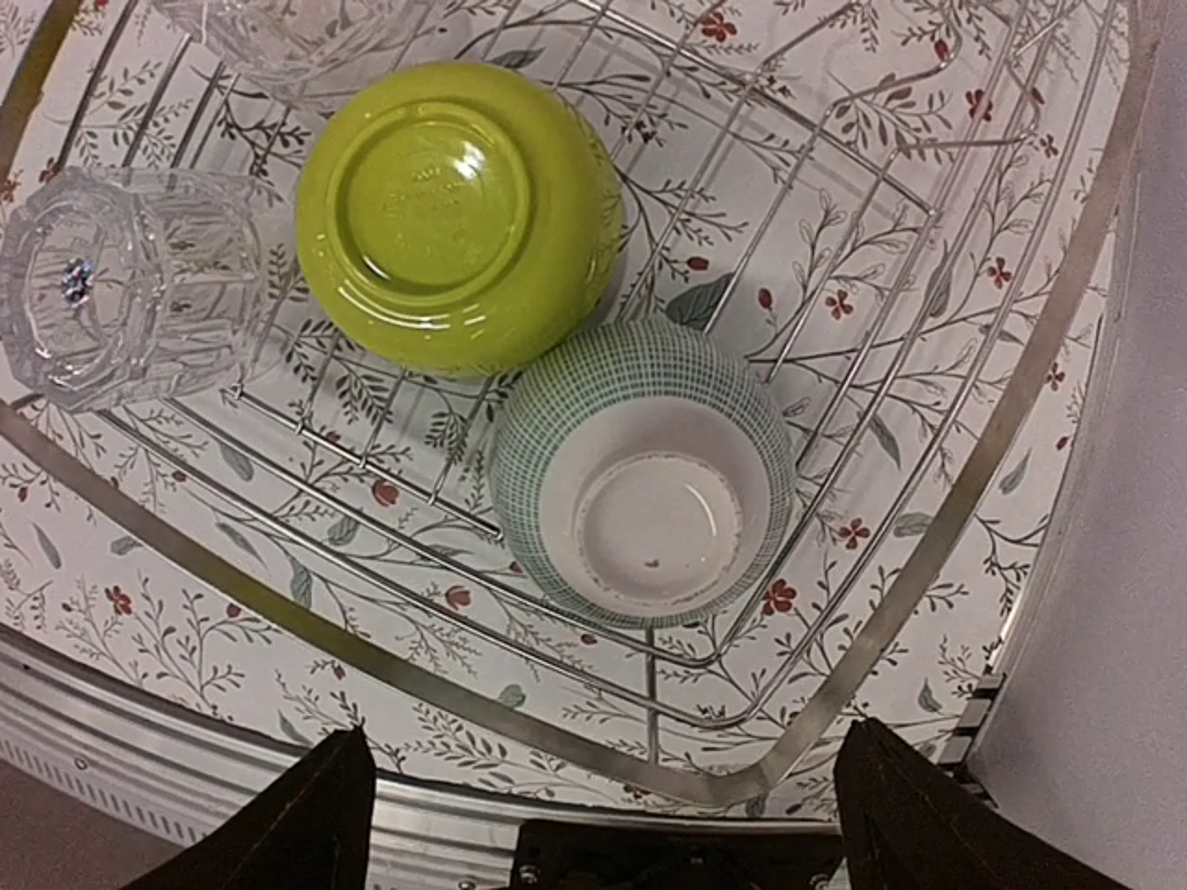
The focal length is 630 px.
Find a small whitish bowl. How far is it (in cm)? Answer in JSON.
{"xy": [644, 477], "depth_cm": 17.3}
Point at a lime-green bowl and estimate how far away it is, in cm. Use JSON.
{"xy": [459, 203], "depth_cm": 16.3}
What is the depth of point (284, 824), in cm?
6.3
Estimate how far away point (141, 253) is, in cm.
12.6
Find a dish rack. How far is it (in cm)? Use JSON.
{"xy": [336, 440], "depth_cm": 25.2}
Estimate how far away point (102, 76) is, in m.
0.206
